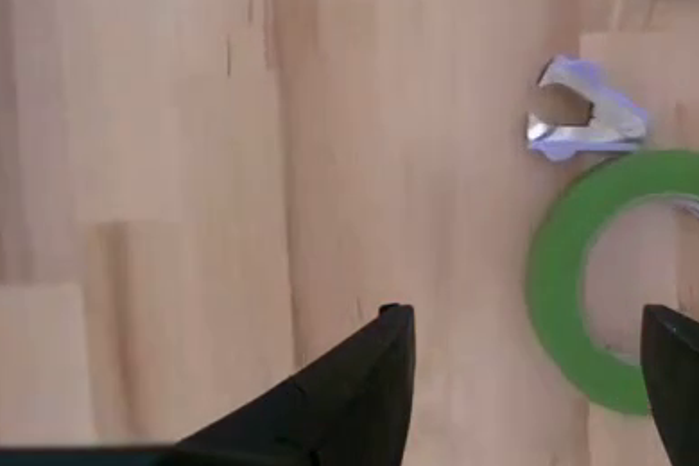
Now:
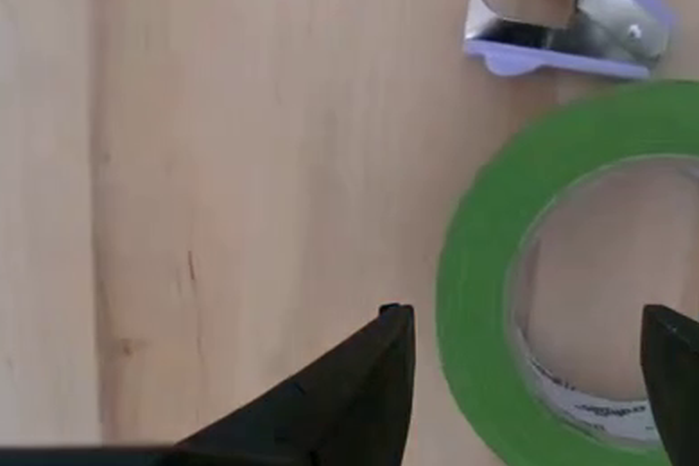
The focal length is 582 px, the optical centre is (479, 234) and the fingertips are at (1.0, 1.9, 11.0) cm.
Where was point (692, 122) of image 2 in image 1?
[670, 174]
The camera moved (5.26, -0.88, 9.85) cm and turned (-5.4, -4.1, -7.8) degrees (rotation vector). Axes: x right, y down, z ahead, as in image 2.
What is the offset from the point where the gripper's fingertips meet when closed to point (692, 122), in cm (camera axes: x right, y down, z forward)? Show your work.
Same point in image 1: (670, 174)
Lens distortion: small
With the camera's turn undone = (670, 174) rotated by (5.4, 4.1, 7.8) degrees = (730, 146)
Parallax in x = 730 − 692 = 38 px
Pixels from centre = 730 − 479 = 251 px
Depth = (focal length × move right − pixels from centre × move ahead) / parallax = (582 × 5.26 − 251 × 9.85) / 38 = (3061.32 − 2472.35) / 38 = 588.97 / 38 = 15.5 cm
Right of the camera = (x − centre x) × depth / focal length = (692 − 479) × 15.5 / 582 = 5.7 cm
Down from the camera = (y − centre y) × depth / focal length = (122 − 234) × 15.5 / 582 = -3.0 cm
From the fingertips = (right, down, depth) − fingertips = (5.7, -3.0, 15.5) − (1.0, 1.9, 11.0) = (4.7, -4.9, 4.5) cm
Between the fingers? no
